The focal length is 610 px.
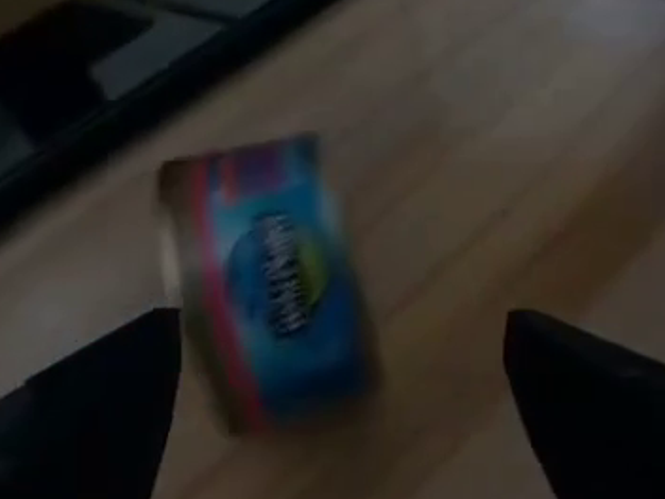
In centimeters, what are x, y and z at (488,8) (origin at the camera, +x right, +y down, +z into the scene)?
(9.4, -14.7, 37.5)

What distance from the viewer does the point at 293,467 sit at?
19.3cm

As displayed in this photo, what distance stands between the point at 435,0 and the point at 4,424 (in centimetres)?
39.8

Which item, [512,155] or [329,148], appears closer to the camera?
[512,155]

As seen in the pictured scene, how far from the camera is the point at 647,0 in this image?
332 millimetres

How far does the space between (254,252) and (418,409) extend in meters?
0.079

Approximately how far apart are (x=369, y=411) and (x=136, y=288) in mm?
130

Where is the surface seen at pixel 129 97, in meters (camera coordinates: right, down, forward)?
(-0.128, -0.096, 0.374)

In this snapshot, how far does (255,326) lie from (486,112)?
0.191 m

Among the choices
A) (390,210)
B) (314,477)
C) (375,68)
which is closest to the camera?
(314,477)

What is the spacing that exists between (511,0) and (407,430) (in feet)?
0.943

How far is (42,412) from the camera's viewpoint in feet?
0.215

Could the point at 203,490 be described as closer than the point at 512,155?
Yes

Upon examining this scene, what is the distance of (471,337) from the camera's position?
0.209 metres

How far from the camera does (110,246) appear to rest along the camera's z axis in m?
0.303

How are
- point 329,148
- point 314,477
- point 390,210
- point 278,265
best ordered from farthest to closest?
point 329,148 → point 390,210 → point 314,477 → point 278,265

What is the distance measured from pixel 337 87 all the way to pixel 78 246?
169 millimetres

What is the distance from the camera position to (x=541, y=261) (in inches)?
8.85

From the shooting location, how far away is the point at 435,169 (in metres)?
0.278

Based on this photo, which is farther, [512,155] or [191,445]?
[512,155]

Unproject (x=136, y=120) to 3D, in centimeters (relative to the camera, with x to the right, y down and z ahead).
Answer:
(-12.3, -8.1, 37.5)

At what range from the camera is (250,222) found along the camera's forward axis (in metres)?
0.159

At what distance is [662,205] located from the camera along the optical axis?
0.229m
